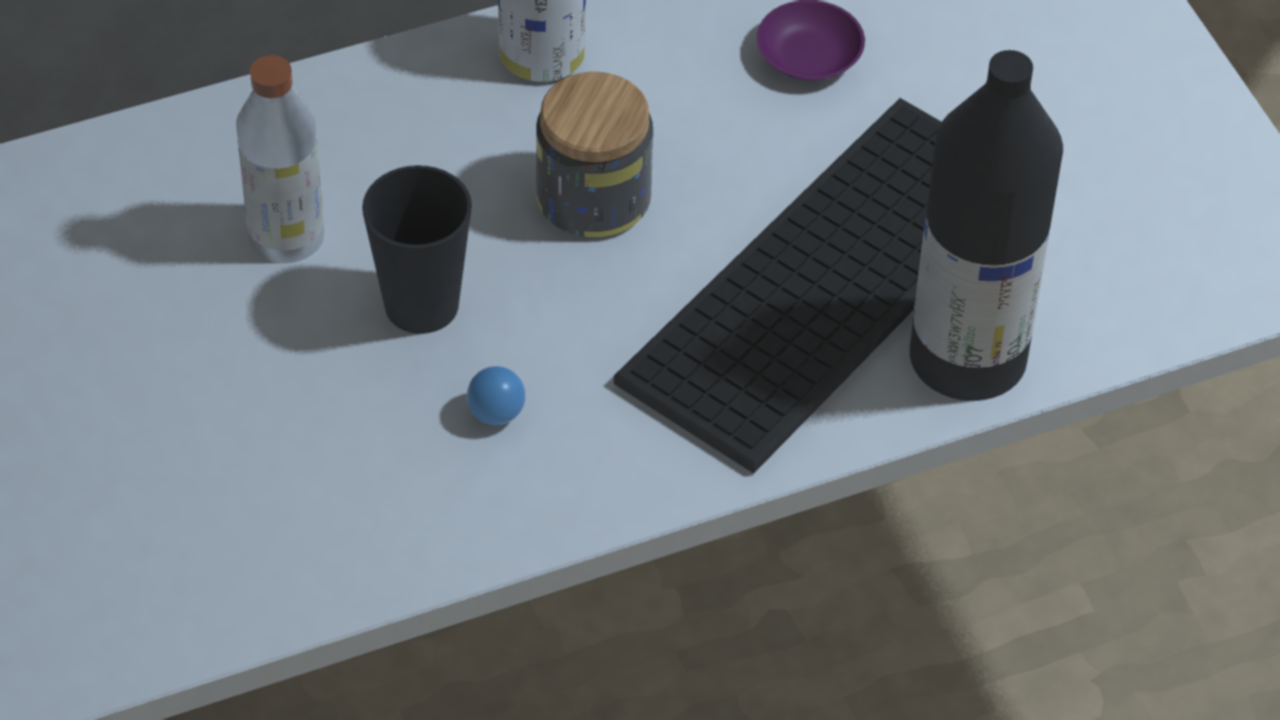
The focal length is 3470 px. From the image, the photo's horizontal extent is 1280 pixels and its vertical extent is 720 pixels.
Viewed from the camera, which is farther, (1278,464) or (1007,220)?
(1278,464)

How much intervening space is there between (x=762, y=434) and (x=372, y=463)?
28.2 cm

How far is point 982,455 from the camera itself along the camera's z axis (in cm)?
329.2

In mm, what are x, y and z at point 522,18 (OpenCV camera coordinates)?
(-91, -263, 2680)

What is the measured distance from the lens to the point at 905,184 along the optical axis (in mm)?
2656

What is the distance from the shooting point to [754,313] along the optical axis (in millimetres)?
2579

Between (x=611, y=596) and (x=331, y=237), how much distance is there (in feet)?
2.176

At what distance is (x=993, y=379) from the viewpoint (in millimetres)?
2532

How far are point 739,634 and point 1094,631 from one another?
1.064 feet

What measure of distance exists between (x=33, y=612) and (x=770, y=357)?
1.850 ft

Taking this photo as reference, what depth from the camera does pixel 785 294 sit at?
258.7 cm

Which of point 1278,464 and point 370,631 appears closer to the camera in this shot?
point 370,631

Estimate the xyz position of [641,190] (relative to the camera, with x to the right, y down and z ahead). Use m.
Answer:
(0.001, -0.128, 2.618)

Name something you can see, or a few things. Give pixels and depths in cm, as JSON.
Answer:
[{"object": "bottle", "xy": [279, 166], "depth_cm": 253.3}]

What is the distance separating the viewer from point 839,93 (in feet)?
8.980

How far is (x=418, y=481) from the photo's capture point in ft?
8.183

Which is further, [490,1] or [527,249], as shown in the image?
[490,1]

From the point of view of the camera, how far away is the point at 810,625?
316.8 cm
